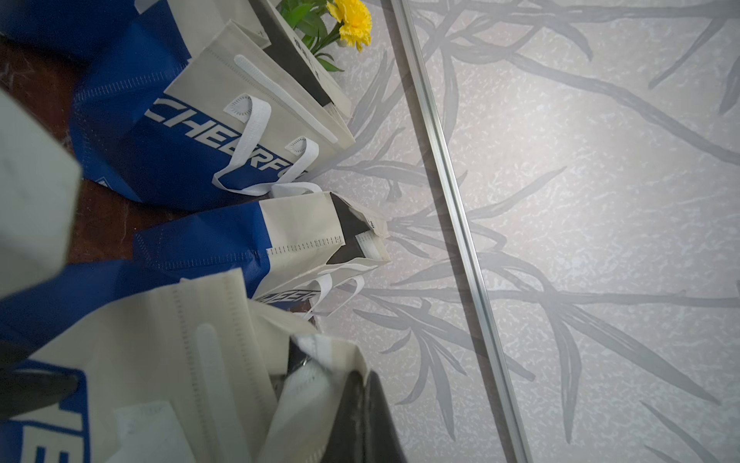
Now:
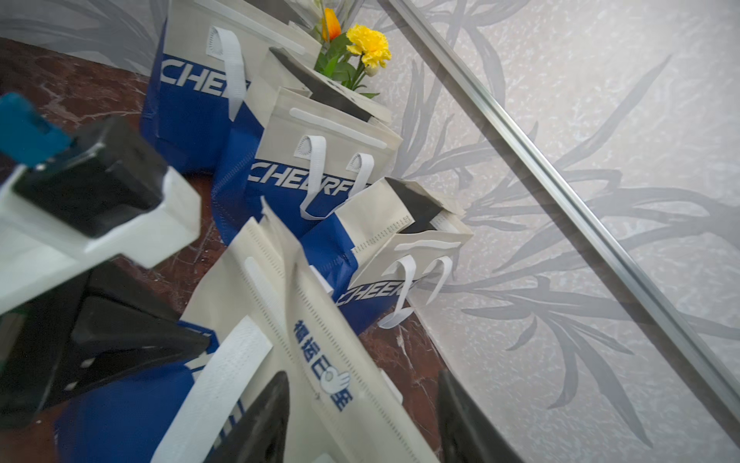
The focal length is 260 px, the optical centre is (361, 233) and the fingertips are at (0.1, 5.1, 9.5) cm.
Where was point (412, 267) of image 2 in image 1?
[328, 286]
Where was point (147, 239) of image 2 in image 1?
out of view
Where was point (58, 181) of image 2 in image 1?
out of view
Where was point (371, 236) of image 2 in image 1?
[294, 243]
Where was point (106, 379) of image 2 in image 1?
out of view
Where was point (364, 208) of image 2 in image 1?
[296, 213]
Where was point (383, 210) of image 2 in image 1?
[317, 223]
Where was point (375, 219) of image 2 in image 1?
[304, 228]
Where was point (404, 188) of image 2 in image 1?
[346, 209]
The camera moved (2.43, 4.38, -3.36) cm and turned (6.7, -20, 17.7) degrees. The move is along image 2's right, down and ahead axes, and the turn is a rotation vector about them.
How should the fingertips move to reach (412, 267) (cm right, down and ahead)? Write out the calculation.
In image 1: (328, 286)
Lens distortion: small
With the camera's turn undone = (328, 286) rotated by (-6.7, 20, -17.7) degrees = (443, 314)
Disparity in y = 314 − 267 = 47 px
Pixels from centre = 314 − 233 = 81 px
Depth = (focal length × move down − pixels from centre × move ahead) / disparity = (260 × 4.38 − 81 × (-3.36)) / 47 = (1138.8 − (-272.16)) / 47 = 1410.96 / 47 = 30.0 cm
Right of the camera ≈ 5.9 cm
Down from the camera ≈ 3.6 cm
Offset = (right, down, depth) − fingertips = (5.9, 3.6, 30.0) − (0.1, 5.1, 9.5) = (5.8, -1.5, 20.5) cm
Would closing now pinch that exact spot? no
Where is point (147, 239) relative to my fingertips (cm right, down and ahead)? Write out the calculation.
In image 1: out of view, so can't triangulate
Depth by eye ≈ 10.4 cm
Right of the camera = (x − centre x) × depth / focal length = (147 − 361) × 10.4 / 260 = -8.6 cm
Down from the camera = (y − centre y) × depth / focal length = (239 − 233) × 10.4 / 260 = 0.2 cm
Offset = (right, down, depth) − fingertips = (-8.6, 0.2, 10.4) − (0.1, 5.1, 9.5) = (-8.7, -4.9, 0.9) cm
Would closing now pinch that exact spot? no
